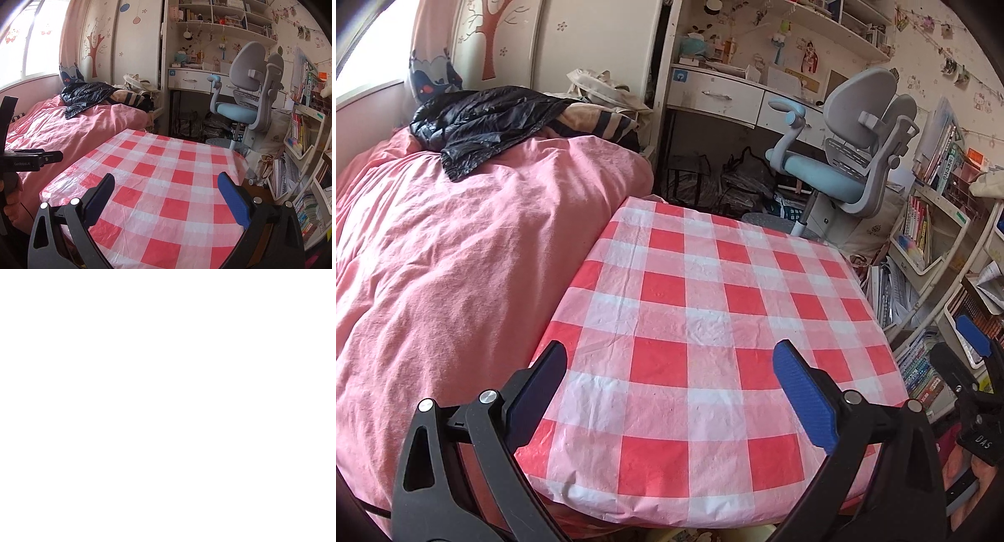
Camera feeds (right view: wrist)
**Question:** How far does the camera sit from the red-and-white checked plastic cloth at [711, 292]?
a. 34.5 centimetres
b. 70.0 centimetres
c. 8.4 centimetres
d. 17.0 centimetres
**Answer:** a. 34.5 centimetres

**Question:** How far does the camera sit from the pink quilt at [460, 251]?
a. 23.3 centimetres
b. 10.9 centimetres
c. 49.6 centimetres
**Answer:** a. 23.3 centimetres

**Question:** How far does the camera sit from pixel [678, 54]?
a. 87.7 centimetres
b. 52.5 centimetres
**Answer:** a. 87.7 centimetres

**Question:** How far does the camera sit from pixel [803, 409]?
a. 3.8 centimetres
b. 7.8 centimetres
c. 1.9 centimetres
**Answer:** b. 7.8 centimetres

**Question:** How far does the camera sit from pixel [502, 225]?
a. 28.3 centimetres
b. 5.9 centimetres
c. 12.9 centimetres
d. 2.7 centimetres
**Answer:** a. 28.3 centimetres

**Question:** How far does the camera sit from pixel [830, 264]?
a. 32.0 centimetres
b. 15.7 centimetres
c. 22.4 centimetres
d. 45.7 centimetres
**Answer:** d. 45.7 centimetres

